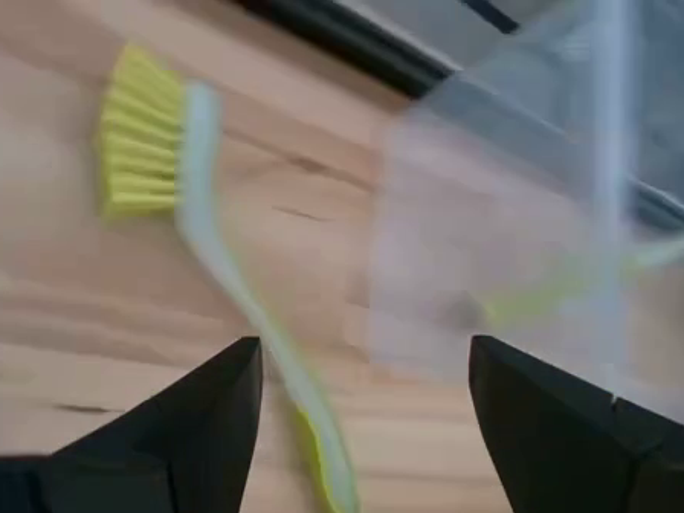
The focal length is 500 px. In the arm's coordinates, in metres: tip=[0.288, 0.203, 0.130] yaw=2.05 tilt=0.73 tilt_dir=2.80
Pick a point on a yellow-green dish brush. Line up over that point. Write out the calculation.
Yellow-green dish brush: at (159, 116)
Where the gripper would land: (183, 350)
Error right in the image ≈ -0.022 m
Error up in the image ≈ 0.092 m
Image right, in the arm's axes = (cos(yaw), sin(yaw)) = (cos(2.05), sin(2.05)) = (-0.461, 0.887)
Image up, in the arm's axes = (-sin(yaw), cos(yaw)) = (-0.887, -0.461)
Move = error right × image right + error up × image up = -0.022 × (-0.461, 0.887) + 0.092 × (-0.887, -0.461) = (-0.071, -0.062) m
Target = tip + move = (0.288, 0.203) + (-0.071, -0.062) = (0.217, 0.141) m
Length of the move = √((-0.071)² + (-0.062)²) = 0.094 m
Lined up before moving (within 0.02 m)? 0.094 ≥ 0.02, so no
